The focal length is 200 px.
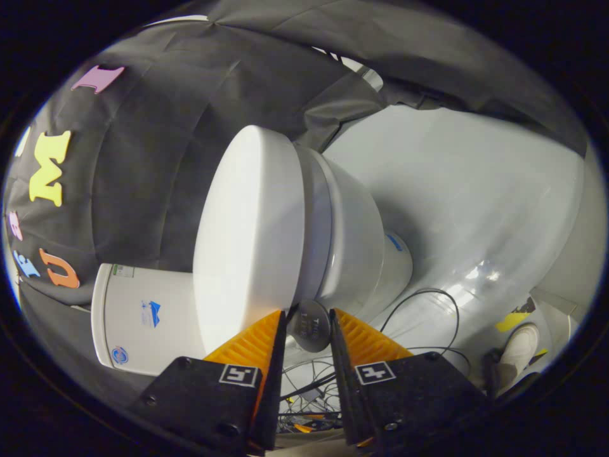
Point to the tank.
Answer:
[144, 324]

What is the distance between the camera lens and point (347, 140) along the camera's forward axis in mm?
704

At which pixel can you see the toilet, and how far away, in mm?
[333, 241], 149 mm

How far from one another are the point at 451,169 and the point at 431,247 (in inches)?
9.26

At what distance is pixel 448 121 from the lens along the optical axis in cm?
39.5

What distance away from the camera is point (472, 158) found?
0.342 meters

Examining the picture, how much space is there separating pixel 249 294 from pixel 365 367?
0.291 ft

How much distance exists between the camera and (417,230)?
441 mm

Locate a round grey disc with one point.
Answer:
[309, 325]

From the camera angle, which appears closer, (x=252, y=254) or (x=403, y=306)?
(x=252, y=254)

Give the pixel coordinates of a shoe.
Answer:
[517,349]

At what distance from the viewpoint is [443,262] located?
0.369m

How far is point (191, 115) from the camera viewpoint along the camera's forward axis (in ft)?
1.980

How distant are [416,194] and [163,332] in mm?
739

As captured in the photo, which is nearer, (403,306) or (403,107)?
(403,306)

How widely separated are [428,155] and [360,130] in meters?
0.319

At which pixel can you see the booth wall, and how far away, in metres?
(150,158), 0.622 metres

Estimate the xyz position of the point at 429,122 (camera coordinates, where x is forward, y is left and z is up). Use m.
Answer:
(0.448, -0.374, 0.370)

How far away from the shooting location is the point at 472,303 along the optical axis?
27.9 centimetres

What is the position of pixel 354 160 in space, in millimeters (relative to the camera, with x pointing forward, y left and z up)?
(657, -171, 268)

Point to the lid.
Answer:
[248,235]

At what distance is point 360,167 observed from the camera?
2.069 ft

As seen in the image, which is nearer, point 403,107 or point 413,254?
point 413,254
